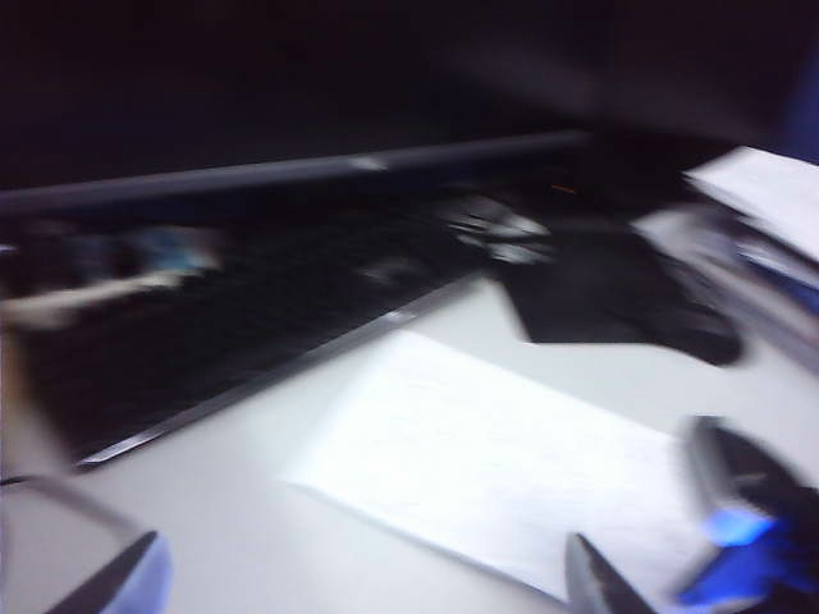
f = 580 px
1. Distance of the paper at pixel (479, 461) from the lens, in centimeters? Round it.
46 cm.
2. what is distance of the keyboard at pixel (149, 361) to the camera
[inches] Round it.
18 in.
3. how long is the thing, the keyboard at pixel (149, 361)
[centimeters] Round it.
41 cm.
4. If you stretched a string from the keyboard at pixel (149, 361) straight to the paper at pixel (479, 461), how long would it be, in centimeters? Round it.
27 cm.
